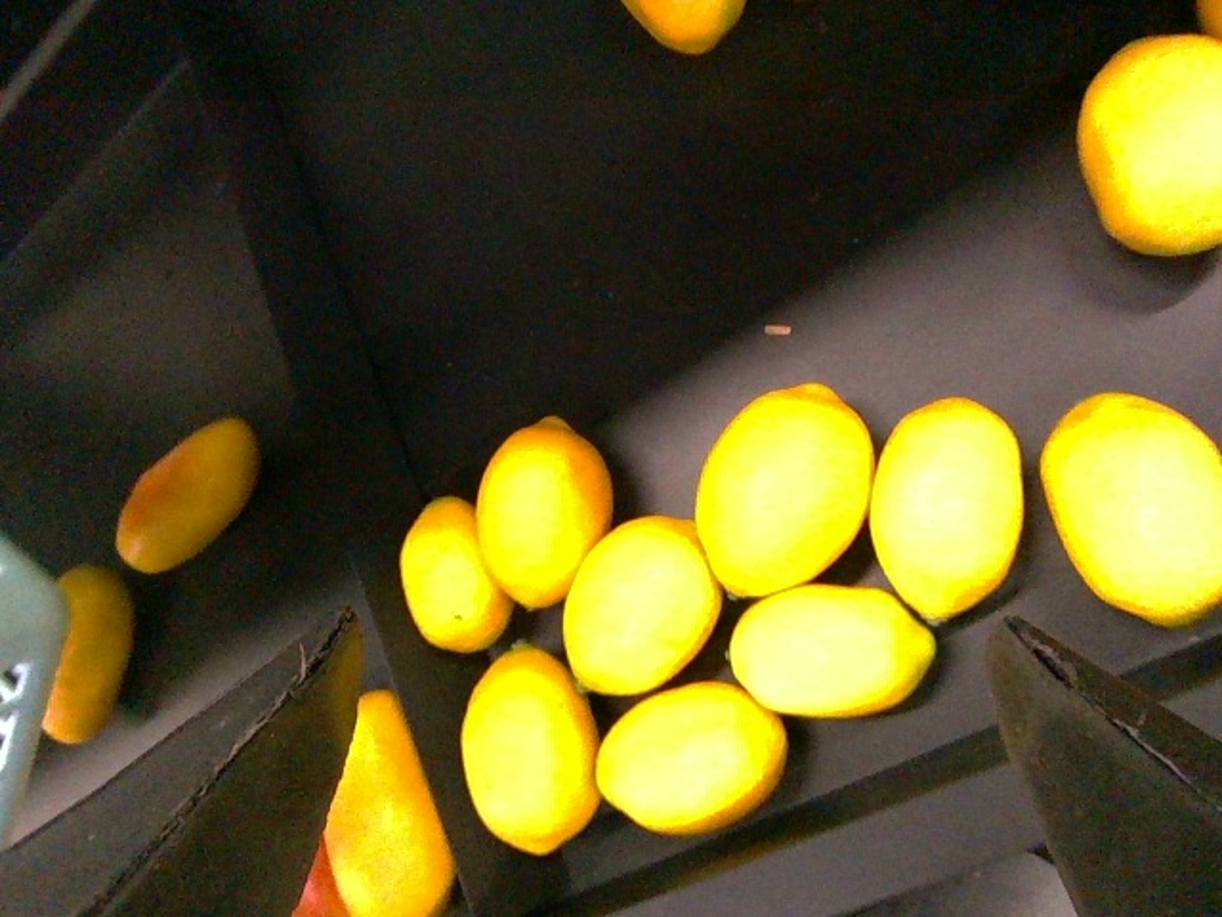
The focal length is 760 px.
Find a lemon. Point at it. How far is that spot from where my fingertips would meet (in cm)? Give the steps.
Where the fingertips would meet: at (671, 638), depth ≈ 10.0 cm
Lemon: at (783, 495), depth ≈ 27.2 cm
Forward = object depth − fingertip depth = 27.2 − 10.0 = 17.2 cm
Right of the fingertips ≈ 5.4 cm
Down from the fingertips ≈ -1.3 cm
Distance = √(forward² + right² + down²) = √(17.2² + 5.4² + (-1.3)²) = 18.1 cm
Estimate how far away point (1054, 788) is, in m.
0.086
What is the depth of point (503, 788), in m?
0.310
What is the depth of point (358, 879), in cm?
32.6
